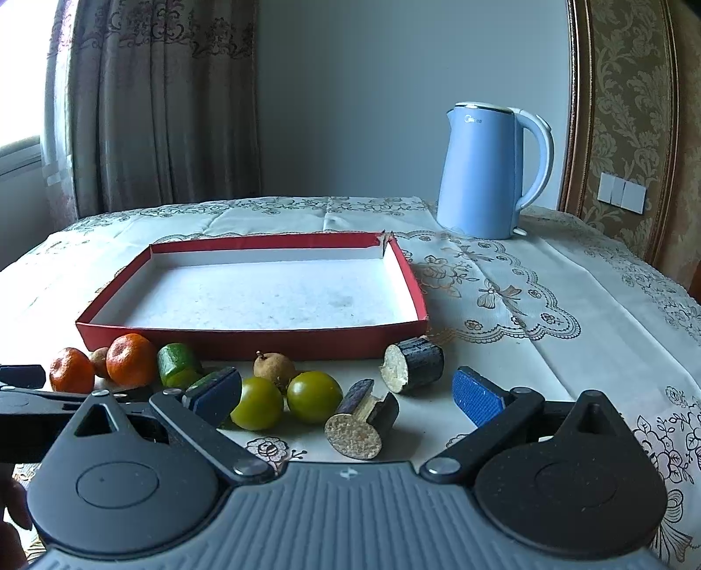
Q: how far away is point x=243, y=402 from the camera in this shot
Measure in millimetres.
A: 179 mm
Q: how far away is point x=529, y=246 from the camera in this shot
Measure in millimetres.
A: 501 mm
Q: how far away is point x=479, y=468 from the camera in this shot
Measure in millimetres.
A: 58 mm
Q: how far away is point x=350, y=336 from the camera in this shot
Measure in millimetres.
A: 238 mm
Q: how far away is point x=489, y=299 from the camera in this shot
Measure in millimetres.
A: 338 mm
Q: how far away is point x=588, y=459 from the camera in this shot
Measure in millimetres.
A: 48 mm
